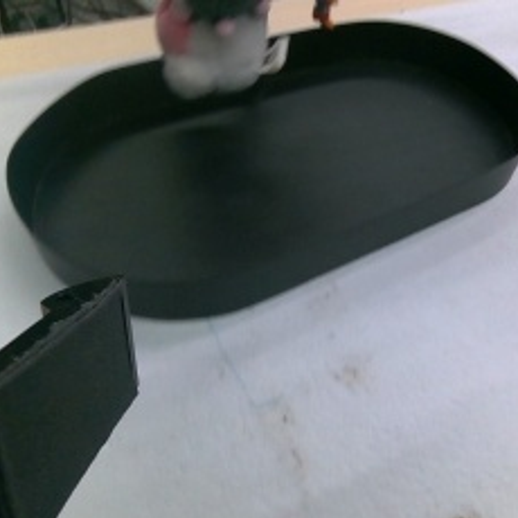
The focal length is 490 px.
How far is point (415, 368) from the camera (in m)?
0.213
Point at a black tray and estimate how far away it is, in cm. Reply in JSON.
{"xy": [212, 197], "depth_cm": 25.6}
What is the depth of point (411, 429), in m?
0.195
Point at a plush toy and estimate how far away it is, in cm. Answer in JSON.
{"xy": [212, 30], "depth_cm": 22.9}
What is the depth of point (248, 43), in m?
0.241
